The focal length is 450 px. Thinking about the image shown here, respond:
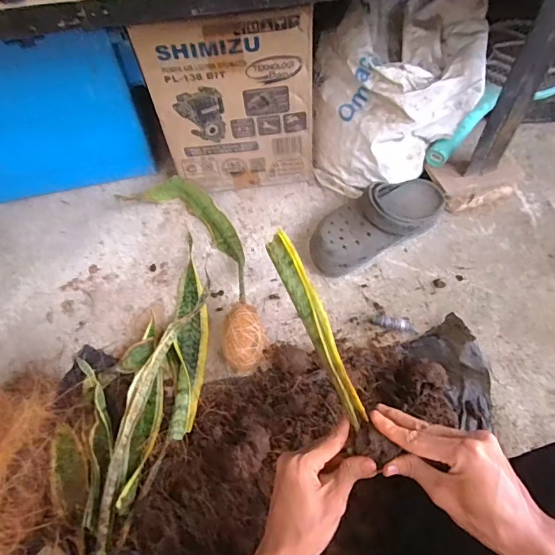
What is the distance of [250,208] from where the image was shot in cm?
80.4

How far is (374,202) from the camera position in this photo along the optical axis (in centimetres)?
68.9

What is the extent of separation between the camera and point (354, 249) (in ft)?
2.248

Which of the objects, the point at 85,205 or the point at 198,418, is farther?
the point at 85,205

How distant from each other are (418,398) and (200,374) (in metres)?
0.305

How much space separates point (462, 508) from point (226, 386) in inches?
14.33

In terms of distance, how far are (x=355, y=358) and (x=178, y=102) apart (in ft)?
1.492

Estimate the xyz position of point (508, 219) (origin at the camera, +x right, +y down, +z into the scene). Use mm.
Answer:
(389, -98, 761)

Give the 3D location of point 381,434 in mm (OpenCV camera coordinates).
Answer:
(90, 135, 390)

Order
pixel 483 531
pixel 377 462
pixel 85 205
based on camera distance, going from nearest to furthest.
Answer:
1. pixel 483 531
2. pixel 377 462
3. pixel 85 205

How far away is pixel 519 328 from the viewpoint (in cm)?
67.4

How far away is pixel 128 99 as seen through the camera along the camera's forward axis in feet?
2.305

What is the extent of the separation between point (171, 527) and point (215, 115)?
57.1 cm

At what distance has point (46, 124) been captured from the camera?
0.736m

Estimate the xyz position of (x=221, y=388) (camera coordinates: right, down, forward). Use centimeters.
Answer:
(-8.0, 15.8, 64.5)

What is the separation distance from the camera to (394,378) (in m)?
0.623

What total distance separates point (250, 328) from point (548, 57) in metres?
0.524

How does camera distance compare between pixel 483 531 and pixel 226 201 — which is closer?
pixel 483 531

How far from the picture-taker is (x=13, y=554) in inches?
21.44

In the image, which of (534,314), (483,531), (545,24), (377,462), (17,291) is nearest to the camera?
(483,531)

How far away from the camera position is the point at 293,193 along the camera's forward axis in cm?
81.7

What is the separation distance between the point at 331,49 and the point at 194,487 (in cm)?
68.1

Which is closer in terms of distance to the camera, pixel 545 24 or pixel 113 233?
pixel 545 24
